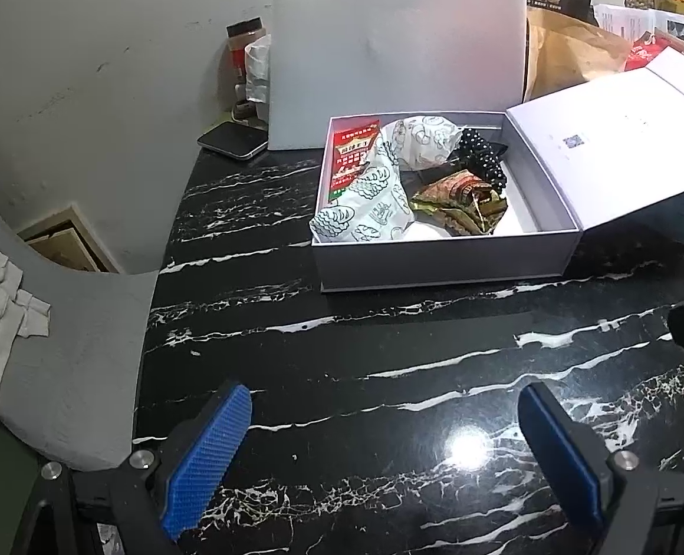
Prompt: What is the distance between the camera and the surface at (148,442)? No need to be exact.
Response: 25 cm

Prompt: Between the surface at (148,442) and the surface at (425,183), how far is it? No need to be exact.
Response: 37 cm

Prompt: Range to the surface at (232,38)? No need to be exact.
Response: 49 cm

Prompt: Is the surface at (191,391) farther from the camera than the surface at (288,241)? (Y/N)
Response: N

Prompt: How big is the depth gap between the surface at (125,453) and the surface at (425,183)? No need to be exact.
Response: 15 cm

